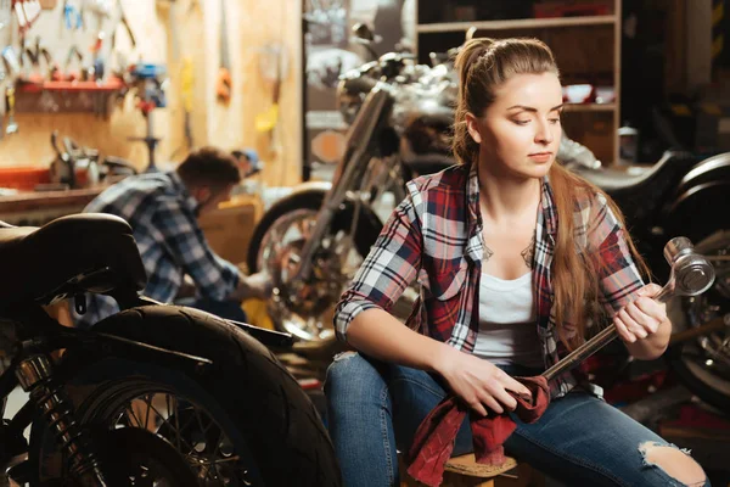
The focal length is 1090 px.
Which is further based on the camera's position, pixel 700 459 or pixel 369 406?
pixel 700 459

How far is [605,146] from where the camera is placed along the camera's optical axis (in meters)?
4.64

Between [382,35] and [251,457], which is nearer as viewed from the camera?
[251,457]

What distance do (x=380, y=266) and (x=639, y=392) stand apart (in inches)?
68.0

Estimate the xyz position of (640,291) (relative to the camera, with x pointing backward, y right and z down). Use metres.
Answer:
(-1.55, 0.39, 0.07)

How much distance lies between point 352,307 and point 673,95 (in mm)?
3298

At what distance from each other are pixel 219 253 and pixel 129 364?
3013mm

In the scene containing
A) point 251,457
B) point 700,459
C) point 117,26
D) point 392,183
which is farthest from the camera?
point 117,26

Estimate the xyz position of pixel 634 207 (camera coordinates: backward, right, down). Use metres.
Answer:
(-3.00, 0.74, -0.10)

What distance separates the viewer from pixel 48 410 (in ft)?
4.92

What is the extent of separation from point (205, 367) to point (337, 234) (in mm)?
2356

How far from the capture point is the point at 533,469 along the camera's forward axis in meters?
1.78

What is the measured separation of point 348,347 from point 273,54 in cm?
231

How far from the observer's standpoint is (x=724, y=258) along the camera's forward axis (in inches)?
113

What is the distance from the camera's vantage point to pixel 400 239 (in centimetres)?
175

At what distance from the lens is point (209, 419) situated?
5.16ft

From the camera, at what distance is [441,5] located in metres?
5.11

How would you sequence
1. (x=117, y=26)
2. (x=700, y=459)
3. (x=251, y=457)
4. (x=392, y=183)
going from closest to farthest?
(x=251, y=457) < (x=700, y=459) < (x=392, y=183) < (x=117, y=26)

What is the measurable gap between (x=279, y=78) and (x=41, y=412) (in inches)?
158

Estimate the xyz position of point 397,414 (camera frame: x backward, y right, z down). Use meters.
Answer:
(-1.70, 0.05, 0.27)

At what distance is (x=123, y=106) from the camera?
4527 mm

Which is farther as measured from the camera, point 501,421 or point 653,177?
point 653,177

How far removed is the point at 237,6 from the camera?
17.3 ft
